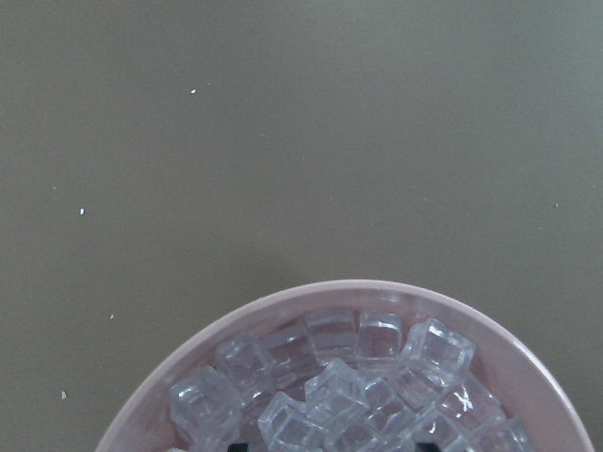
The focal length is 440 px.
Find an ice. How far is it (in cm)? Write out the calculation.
Location: (332, 329)
Endpoints: (329, 309), (335, 357)
Apparent span = √((335 − 329)² + (357 − 309)²) = 48 px
True span ≈ 2.3 cm
Distance from the camera = focal length × true span ÷ apparent span = 440 × 2.3 ÷ 48 = 21.1 cm
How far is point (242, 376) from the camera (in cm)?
19.5
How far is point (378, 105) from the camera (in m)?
0.28
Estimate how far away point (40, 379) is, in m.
0.23
